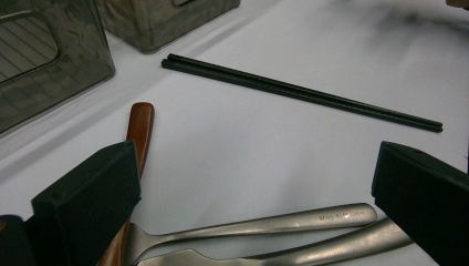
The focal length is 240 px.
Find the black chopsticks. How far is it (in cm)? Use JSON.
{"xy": [301, 91], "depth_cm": 21.1}
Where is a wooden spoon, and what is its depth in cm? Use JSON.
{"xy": [139, 124], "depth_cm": 16.5}
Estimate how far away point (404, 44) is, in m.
0.288
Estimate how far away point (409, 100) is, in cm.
22.4
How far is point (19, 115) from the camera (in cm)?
15.3
